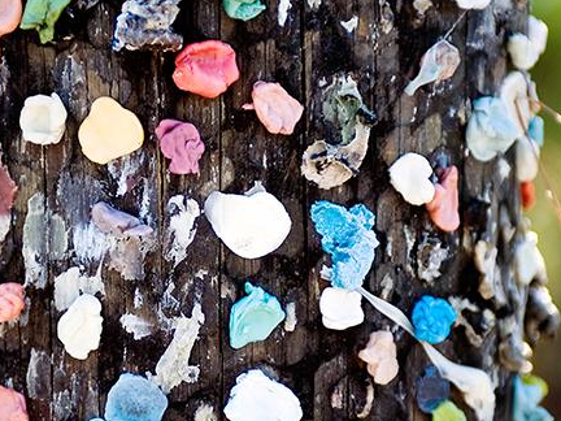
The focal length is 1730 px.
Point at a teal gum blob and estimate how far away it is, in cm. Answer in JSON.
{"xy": [346, 241], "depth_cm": 61.2}
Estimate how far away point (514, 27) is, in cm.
65.8
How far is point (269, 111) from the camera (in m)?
0.600
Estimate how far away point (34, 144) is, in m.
0.611
